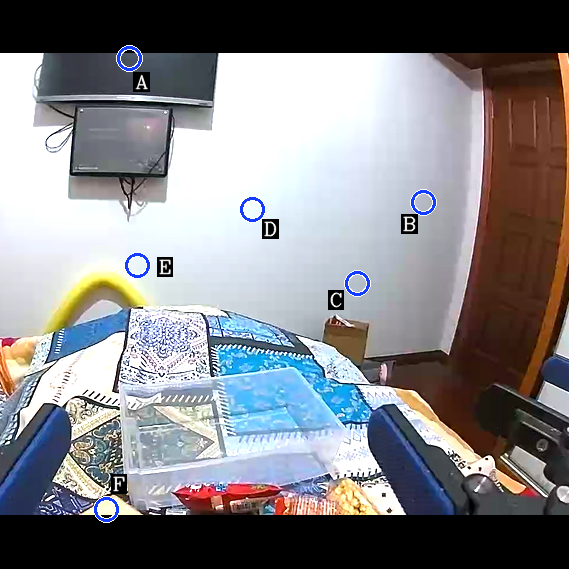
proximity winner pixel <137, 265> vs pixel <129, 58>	pixel <129, 58>
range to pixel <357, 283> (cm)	189
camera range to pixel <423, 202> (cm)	195
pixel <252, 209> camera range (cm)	156
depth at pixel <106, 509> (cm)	26
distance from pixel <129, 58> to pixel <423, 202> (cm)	167
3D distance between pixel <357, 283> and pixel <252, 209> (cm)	70
